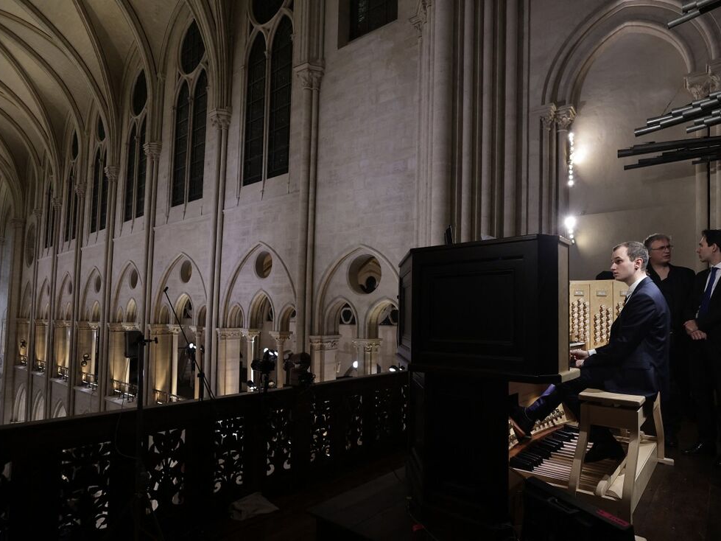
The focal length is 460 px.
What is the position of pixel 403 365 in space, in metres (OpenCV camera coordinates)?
(0.23, 0.52, 2.46)

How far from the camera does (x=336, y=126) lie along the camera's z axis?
9.34m

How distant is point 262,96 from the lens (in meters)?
11.5

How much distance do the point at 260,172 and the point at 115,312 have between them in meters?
8.98

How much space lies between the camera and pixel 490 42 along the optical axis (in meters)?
6.75

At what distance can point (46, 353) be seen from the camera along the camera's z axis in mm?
20648

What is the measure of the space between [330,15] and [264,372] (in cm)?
879

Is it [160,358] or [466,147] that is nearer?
[466,147]

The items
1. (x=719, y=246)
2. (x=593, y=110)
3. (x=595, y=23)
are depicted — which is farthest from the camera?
(x=593, y=110)

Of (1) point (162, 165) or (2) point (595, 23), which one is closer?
(2) point (595, 23)

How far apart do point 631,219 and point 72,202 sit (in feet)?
73.1

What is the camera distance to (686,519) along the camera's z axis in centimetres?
245

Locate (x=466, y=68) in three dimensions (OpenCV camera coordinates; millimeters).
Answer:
(1595, -3033, 6788)

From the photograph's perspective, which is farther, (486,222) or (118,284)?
(118,284)

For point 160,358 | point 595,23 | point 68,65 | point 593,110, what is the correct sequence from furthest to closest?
point 68,65, point 160,358, point 593,110, point 595,23

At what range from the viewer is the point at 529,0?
676 cm

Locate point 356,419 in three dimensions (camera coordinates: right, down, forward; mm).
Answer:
(-36, 1310, 4026)

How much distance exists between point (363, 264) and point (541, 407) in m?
6.85

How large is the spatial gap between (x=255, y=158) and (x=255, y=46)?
301cm

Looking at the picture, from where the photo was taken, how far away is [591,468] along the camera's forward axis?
2.69 m

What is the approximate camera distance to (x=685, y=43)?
18.0ft

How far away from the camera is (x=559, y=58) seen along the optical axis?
21.0ft

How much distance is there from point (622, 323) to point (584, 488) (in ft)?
3.16
